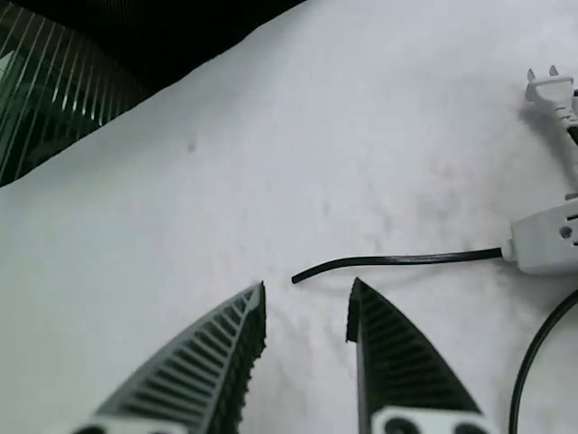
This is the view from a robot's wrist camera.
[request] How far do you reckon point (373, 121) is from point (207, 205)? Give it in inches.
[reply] About 6.0 inches
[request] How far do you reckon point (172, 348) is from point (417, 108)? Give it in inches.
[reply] About 9.7 inches
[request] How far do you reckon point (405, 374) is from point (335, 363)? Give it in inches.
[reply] About 5.7 inches
